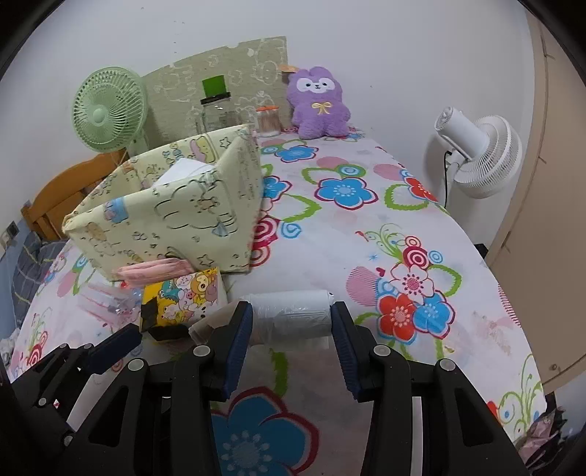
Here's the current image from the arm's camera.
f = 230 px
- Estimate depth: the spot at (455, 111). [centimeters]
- 39.0 centimeters or so.
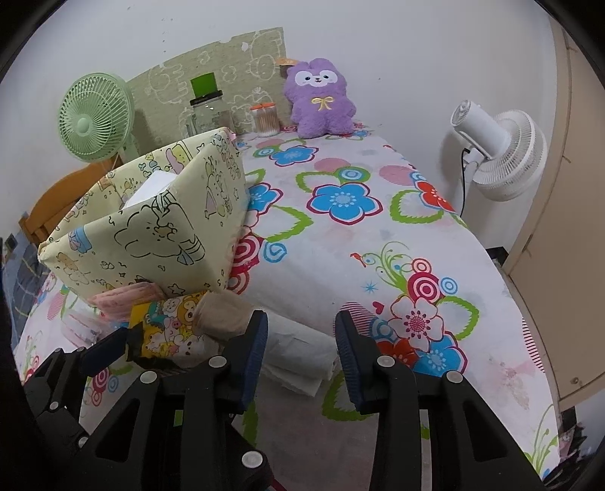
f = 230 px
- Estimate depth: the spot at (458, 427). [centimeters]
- 4.2 centimeters or so.
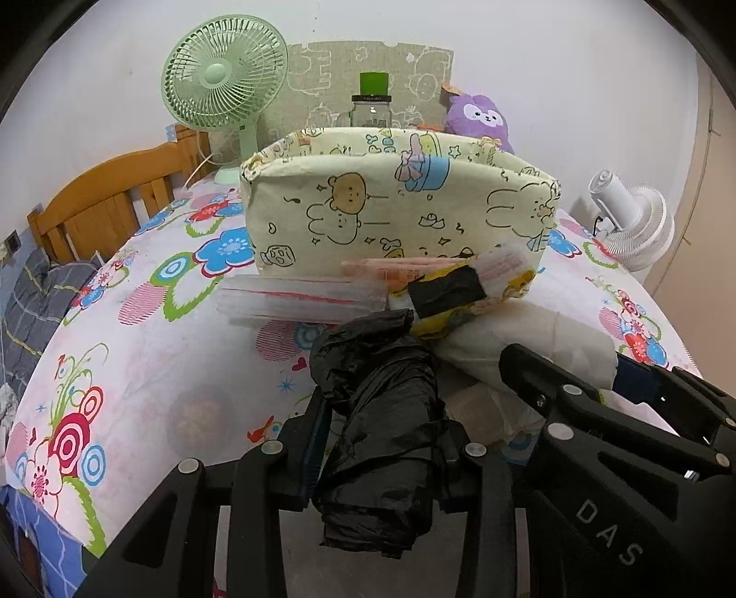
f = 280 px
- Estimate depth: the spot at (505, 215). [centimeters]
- 15.0 centimeters or so.
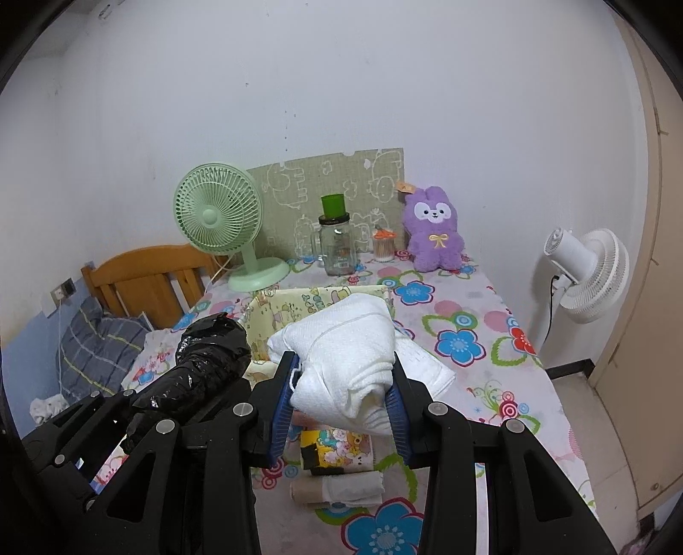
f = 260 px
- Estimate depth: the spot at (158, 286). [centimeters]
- 85.0 centimeters or so.
